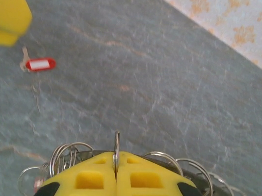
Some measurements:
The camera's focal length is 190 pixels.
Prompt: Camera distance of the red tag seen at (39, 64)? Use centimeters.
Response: around 32.4 centimeters

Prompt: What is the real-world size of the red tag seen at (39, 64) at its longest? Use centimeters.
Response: around 4.9 centimeters

